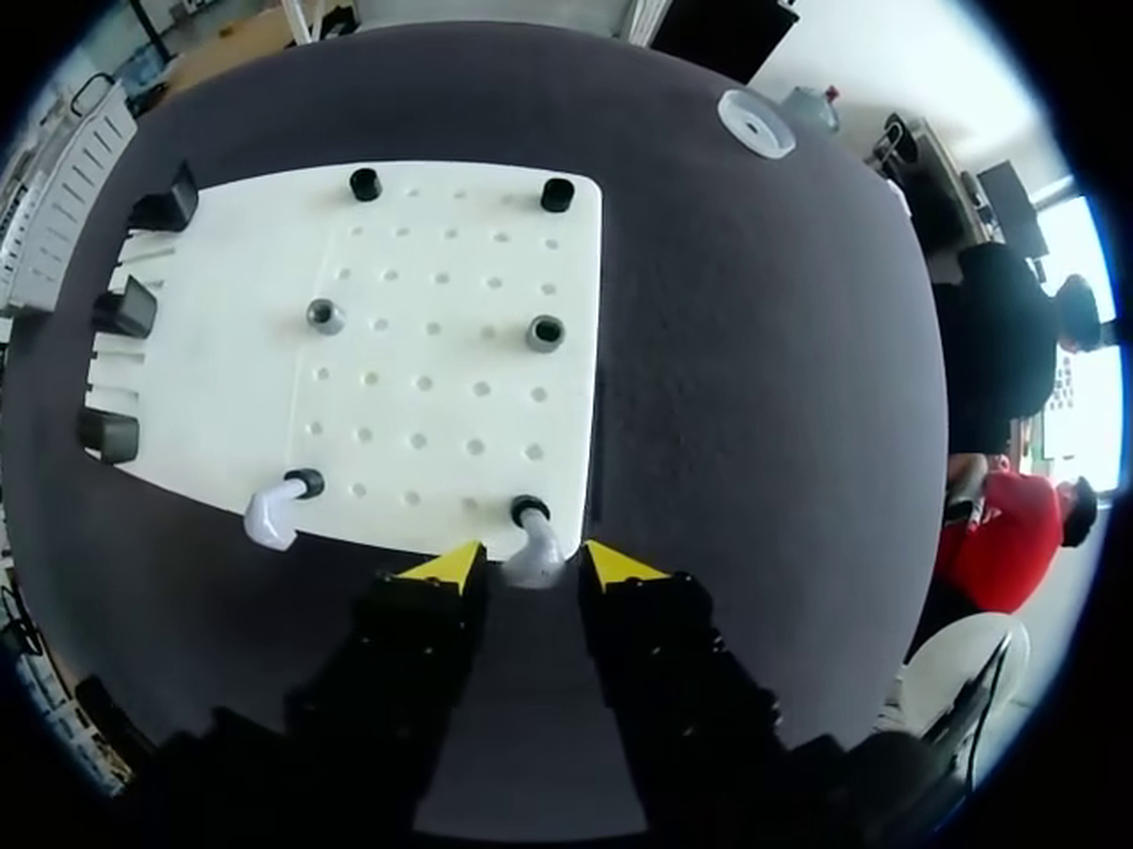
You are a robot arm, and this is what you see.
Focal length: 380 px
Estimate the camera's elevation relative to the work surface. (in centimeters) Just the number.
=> 13.6
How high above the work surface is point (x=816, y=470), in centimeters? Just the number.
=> 0.0
